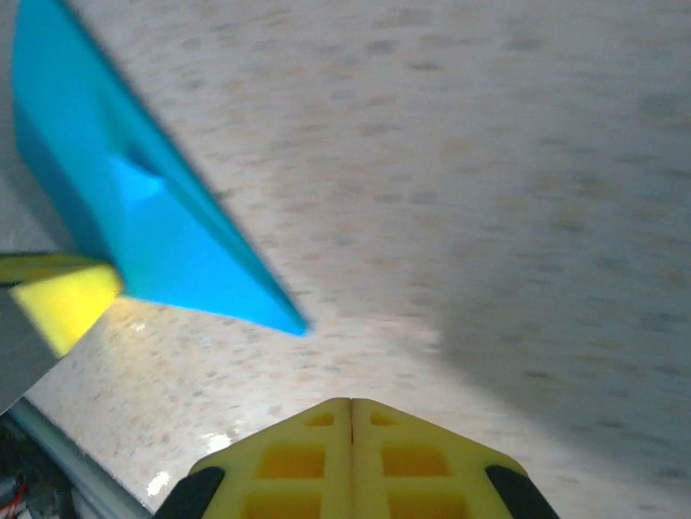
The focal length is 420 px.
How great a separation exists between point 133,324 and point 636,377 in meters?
0.200

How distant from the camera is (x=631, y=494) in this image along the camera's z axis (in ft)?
0.284

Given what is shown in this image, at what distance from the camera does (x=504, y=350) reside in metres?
0.096

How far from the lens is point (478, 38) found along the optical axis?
3.35 inches

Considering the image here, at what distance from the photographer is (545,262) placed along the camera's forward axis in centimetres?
8.7

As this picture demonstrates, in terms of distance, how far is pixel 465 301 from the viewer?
9.9cm

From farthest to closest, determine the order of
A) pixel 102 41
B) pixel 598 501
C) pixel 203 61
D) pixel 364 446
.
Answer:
pixel 102 41 → pixel 203 61 → pixel 598 501 → pixel 364 446

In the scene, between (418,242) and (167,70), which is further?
(167,70)

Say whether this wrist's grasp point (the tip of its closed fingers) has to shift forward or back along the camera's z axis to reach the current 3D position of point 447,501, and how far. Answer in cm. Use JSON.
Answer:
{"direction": "back", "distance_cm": 3.4}

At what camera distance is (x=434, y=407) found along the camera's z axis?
0.111 metres

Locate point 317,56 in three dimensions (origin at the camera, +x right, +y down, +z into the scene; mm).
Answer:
(-8, -53, 109)

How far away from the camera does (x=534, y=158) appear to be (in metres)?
0.084

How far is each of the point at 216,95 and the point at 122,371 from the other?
160 mm

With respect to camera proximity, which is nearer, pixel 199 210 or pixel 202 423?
pixel 199 210

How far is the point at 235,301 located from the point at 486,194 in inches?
3.73

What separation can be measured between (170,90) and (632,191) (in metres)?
0.143

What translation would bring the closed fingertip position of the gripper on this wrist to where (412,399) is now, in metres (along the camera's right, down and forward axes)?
(0.016, 0.002, 0.021)

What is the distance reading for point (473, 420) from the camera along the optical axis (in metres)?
0.105

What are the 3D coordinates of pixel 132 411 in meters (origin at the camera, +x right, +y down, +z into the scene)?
(-0.116, 0.079, 0.226)

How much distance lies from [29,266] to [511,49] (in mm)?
201

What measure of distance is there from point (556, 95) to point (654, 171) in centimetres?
2.2

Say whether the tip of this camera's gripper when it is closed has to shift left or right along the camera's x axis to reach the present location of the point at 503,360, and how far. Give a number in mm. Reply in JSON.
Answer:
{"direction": "right", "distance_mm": 35}

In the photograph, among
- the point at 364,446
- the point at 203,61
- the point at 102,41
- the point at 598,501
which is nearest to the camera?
the point at 364,446

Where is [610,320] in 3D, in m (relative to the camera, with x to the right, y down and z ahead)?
(0.052, 0.011, 0.082)

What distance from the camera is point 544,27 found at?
7.8 cm

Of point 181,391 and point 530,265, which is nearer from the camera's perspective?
point 530,265

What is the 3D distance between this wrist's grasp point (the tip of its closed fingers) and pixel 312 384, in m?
0.046
